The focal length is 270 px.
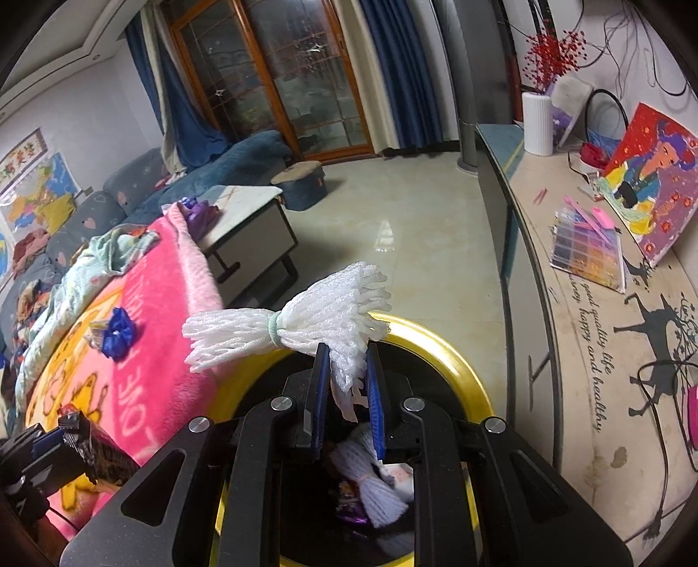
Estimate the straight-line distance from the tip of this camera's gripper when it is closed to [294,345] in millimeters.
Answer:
29

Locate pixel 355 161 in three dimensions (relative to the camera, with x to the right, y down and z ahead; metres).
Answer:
(0.076, -1.037, 2.060)

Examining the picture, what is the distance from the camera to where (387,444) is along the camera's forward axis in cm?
6.3

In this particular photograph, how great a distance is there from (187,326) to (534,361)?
47.6cm

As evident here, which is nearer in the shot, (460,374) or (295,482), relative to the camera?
(460,374)

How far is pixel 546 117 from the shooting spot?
19.25 inches

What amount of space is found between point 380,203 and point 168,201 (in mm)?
1651

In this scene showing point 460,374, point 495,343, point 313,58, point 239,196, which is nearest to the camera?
point 460,374

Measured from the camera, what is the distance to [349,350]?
0.11 m

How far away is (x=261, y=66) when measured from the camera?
65.50 inches

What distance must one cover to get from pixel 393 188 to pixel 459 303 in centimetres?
94.8

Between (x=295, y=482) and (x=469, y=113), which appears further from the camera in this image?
(x=469, y=113)

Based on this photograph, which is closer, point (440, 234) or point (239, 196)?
point (239, 196)

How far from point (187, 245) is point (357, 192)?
1.35 metres

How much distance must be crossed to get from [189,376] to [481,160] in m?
1.07

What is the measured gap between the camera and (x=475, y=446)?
0.202 ft

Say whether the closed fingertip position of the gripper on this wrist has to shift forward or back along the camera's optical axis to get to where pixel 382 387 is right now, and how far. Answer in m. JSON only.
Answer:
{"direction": "back", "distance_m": 0.043}

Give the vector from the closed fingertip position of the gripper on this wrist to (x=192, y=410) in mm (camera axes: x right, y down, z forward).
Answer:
(-143, 78, 68)

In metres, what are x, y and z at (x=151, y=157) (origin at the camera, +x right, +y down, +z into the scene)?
(-2.249, -1.483, 2.208)

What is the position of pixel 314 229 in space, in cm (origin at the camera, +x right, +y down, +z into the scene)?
(-17.7, -31.2, 143.7)

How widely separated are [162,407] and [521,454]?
0.27 metres

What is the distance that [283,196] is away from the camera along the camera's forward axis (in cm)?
159.6

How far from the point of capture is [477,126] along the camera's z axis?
0.86 meters

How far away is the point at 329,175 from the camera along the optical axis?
197.1 centimetres

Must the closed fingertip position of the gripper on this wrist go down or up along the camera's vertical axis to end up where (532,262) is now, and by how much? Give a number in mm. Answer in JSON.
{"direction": "up", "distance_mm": 77}

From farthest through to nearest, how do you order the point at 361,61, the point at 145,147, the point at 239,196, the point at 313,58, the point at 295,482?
the point at 145,147
the point at 313,58
the point at 361,61
the point at 239,196
the point at 295,482

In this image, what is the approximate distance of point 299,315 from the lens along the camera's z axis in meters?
0.13
